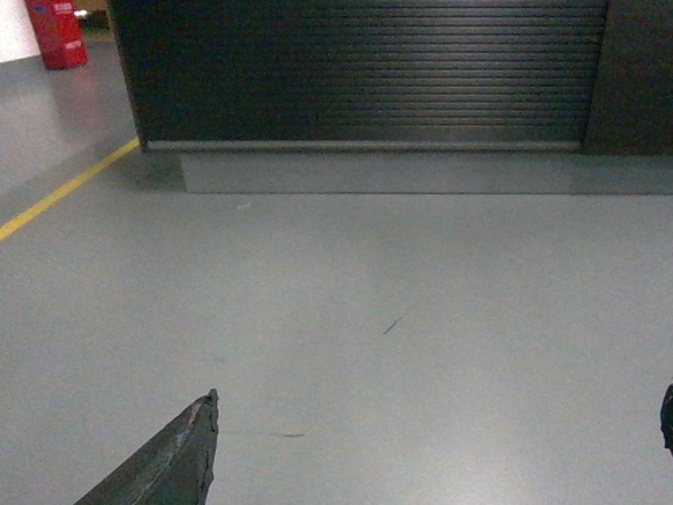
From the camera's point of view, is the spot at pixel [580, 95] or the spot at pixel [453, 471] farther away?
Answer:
spot at pixel [580, 95]
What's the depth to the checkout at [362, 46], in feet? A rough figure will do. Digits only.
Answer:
5
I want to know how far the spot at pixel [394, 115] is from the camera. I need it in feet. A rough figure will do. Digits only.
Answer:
5
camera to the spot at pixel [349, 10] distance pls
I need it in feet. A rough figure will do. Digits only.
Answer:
5
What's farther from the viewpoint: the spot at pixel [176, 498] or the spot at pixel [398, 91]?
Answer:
spot at pixel [398, 91]
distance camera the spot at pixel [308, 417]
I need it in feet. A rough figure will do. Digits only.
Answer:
3
